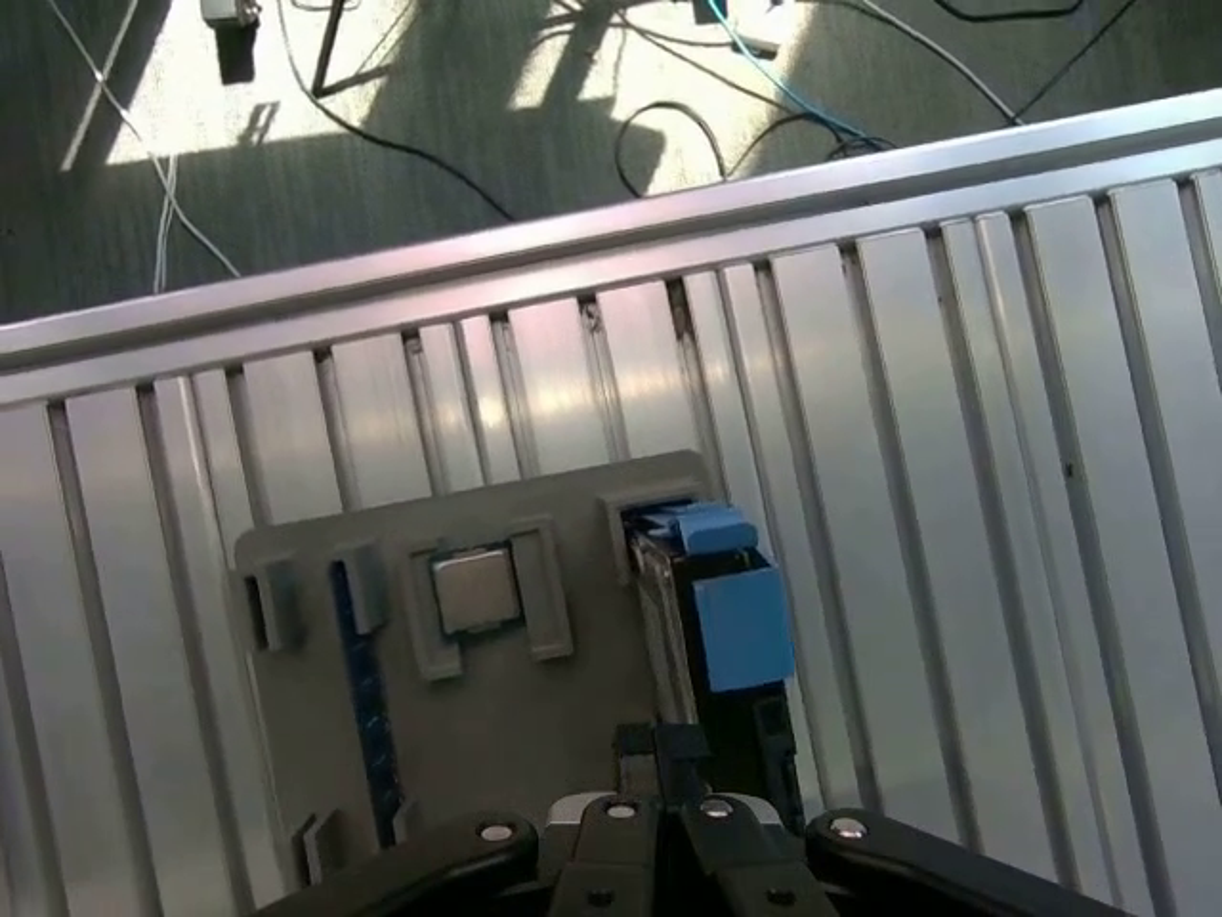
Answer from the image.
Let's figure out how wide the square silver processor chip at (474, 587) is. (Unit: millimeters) Something like 34 millimeters.
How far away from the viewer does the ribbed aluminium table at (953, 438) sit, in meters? I'd estimate 0.338 meters.
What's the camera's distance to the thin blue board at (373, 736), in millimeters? I'd say 305 millimeters.
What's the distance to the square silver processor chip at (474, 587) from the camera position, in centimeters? About 31.5 centimeters from the camera.
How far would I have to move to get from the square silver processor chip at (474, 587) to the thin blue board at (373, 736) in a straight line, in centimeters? The distance is about 7.2 centimeters.
